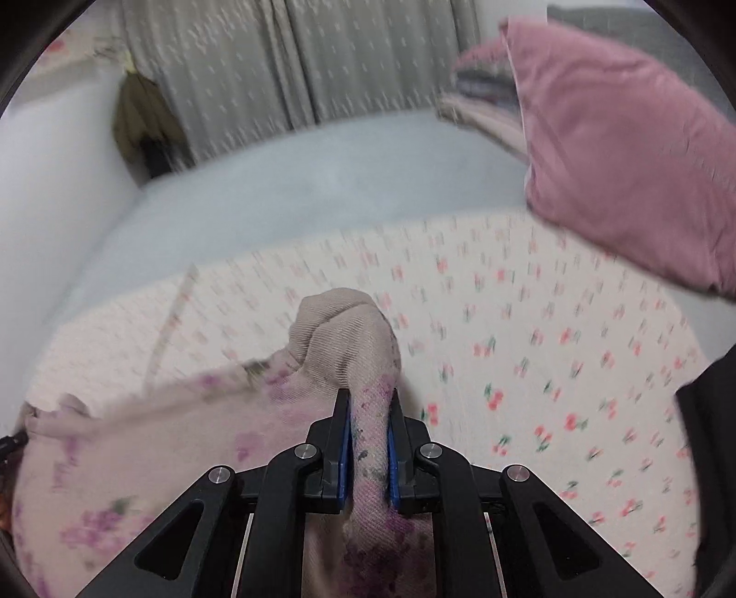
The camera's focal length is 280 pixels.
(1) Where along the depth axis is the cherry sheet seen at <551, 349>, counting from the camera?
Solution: Around 19.4 centimetres.
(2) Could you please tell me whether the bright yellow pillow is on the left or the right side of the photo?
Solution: The pillow is on the right side, but it is pink rather than yellow.
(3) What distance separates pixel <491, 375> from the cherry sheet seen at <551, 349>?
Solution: Around 6.0 centimetres.
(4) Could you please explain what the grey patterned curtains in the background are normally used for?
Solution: Curtains are normally used to block light and give privacy.
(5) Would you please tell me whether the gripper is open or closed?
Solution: The gripper is closed, with its jaws pinching a piece of floral fabric.
